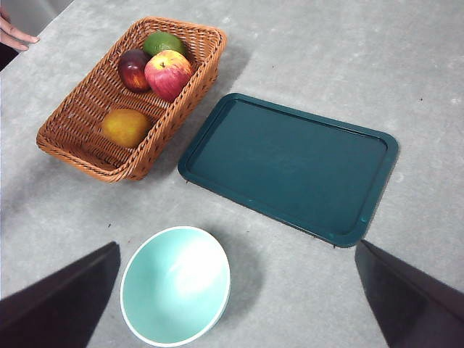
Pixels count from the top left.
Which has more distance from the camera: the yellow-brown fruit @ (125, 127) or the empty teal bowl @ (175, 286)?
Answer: the yellow-brown fruit
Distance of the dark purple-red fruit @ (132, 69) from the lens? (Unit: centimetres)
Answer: 51.8 cm
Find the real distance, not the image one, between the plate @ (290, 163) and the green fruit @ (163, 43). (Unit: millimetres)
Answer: 290 mm
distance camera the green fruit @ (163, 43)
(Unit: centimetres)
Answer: 53.1 cm
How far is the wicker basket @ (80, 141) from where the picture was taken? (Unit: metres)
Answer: 0.541 m
